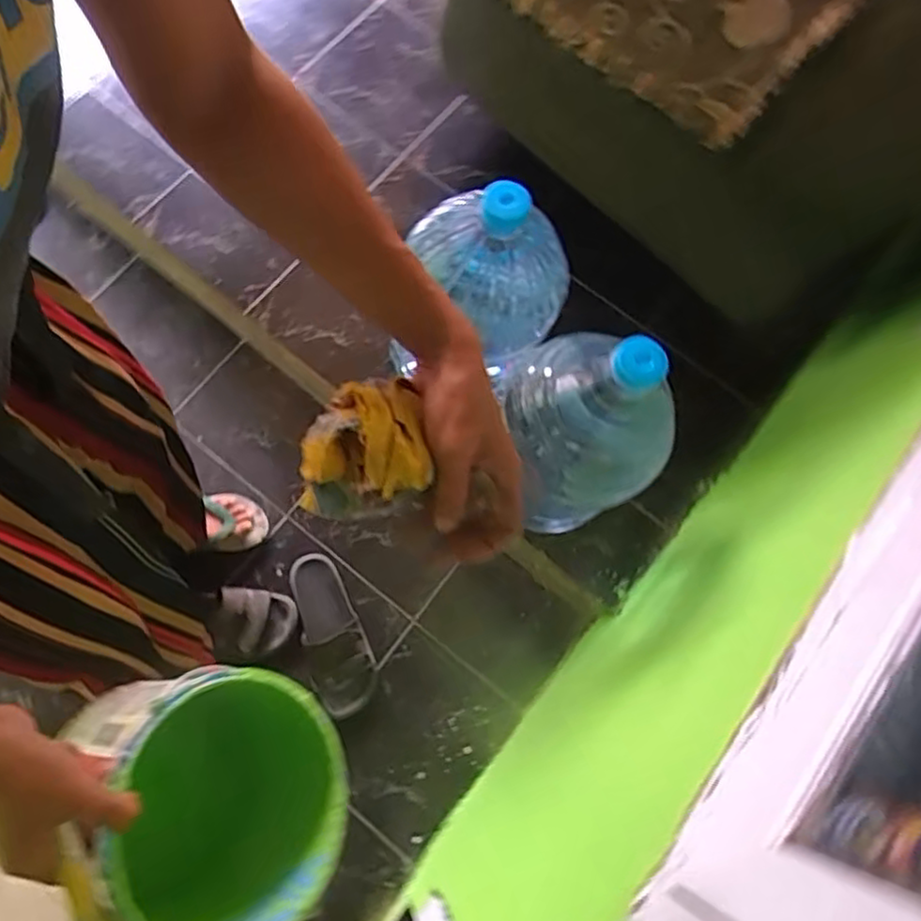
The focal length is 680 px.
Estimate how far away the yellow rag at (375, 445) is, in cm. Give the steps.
Edge pixels: (299, 466), (435, 467)
Real span ≈ 8.6 cm
Span in pixels = sqrt((435 - 299)^2 + (467 - 466)^2) = 136 px
Depth = focal length * real span / span in pixels = 680 * 8.6 / 136 = 43.0 cm
